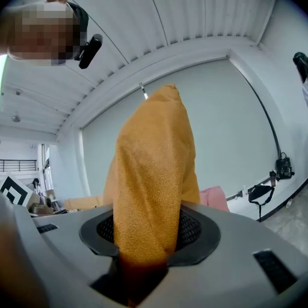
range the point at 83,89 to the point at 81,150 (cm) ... 120.9
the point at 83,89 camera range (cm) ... 119.9
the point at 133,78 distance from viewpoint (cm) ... 118.4
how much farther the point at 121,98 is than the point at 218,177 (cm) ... 45.0
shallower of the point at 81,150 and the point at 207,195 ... point at 207,195
